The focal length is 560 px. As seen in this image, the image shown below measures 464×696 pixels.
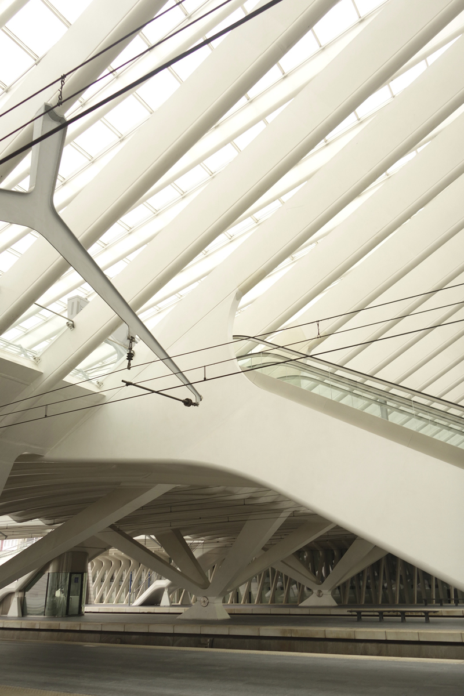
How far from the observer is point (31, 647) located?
47.0 feet

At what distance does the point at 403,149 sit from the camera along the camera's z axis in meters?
10.6

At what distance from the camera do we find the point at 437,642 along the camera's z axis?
12.4 m

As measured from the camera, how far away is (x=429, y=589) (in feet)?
110

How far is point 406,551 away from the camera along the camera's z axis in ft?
31.8

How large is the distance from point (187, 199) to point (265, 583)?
111ft

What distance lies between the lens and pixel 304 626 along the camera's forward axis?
15.9 metres

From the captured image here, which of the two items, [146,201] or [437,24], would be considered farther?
[146,201]

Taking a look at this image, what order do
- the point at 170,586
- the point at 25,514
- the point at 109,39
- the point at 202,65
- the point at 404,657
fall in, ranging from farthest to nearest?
the point at 170,586 → the point at 25,514 → the point at 404,657 → the point at 202,65 → the point at 109,39

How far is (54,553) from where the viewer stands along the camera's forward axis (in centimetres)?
1873

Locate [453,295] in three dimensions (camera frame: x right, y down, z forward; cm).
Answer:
(772, -183, 1939)

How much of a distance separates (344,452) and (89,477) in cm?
782

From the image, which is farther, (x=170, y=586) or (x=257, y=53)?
(x=170, y=586)

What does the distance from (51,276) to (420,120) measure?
7179mm

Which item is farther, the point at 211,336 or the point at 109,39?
the point at 211,336

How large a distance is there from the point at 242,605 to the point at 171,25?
33982 millimetres

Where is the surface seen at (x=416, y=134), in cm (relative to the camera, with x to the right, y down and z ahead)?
(345, -399, 1041)

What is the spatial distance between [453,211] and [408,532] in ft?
27.3

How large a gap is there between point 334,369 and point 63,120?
834 centimetres

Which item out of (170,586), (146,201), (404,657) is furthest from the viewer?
(170,586)

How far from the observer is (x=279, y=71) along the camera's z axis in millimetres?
12664

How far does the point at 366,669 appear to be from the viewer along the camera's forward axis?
8891 millimetres

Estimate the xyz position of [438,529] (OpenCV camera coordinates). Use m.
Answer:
(3.58, 3.15, 9.68)
